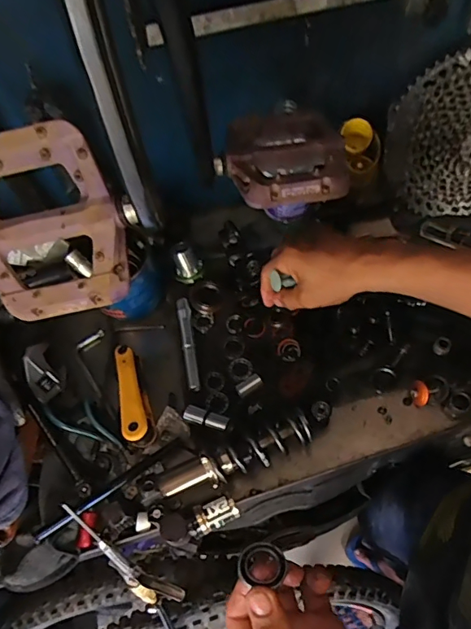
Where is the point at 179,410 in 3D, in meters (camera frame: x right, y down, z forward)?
(-0.069, 0.122, 0.580)

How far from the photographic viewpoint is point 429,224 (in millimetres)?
674

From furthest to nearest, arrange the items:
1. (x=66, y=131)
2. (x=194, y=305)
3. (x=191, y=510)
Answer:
(x=194, y=305) → (x=191, y=510) → (x=66, y=131)

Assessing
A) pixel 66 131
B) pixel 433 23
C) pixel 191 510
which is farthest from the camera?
pixel 433 23

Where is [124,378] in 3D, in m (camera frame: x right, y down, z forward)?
(-0.134, 0.082, 0.576)

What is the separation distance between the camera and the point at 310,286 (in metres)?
0.507

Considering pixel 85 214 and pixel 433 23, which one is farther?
pixel 433 23

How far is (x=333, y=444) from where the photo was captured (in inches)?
21.20

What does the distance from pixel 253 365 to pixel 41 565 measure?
32.6cm

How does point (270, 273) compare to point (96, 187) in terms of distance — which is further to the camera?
point (270, 273)

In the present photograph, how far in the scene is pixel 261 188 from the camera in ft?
1.236

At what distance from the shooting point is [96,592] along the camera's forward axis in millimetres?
671

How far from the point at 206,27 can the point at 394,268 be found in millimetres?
302

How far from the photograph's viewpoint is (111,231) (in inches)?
12.13

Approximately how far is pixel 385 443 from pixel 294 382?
0.134 metres

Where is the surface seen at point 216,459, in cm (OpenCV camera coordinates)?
(-2.0, 15.9, 49.5)

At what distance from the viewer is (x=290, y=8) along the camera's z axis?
0.522 m

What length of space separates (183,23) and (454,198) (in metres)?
0.501

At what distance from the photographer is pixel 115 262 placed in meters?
0.315

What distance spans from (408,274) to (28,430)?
1.452 feet

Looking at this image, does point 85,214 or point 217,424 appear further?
point 217,424

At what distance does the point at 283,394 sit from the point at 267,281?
5.53 inches

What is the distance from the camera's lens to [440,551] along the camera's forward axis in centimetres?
46.5
